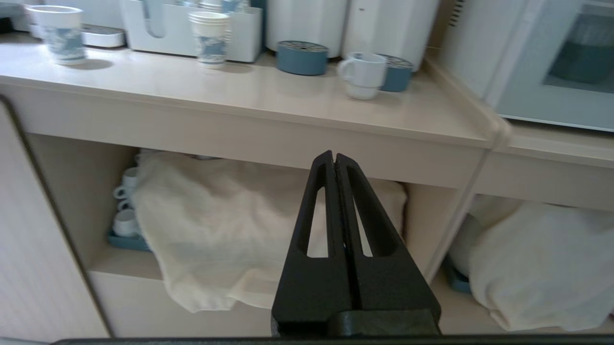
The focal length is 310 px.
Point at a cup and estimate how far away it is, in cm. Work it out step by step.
Location: (361, 70)
Opposite edges: (337, 73), (384, 78)
Size in pixels = sqrt((384 - 337)^2 + (78 - 73)^2) = 47 px
Physical size ≈ 8.7 cm
Distance from the camera = focal length * physical size / size in pixels = 310 * 8.7 / 47 = 57.4 cm
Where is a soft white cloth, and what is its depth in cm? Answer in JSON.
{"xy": [216, 206], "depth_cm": 77.7}
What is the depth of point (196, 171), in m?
0.834
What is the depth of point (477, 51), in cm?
64.2
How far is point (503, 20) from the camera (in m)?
0.561
